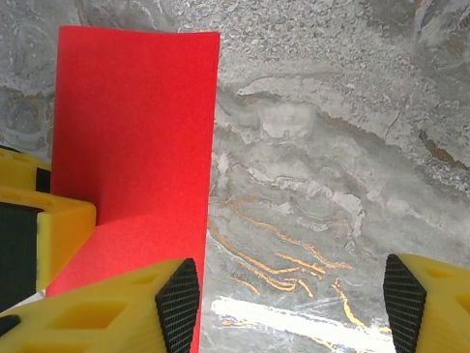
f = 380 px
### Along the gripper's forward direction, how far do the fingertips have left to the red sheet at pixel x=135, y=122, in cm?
10.2

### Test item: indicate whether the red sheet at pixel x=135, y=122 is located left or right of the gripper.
left

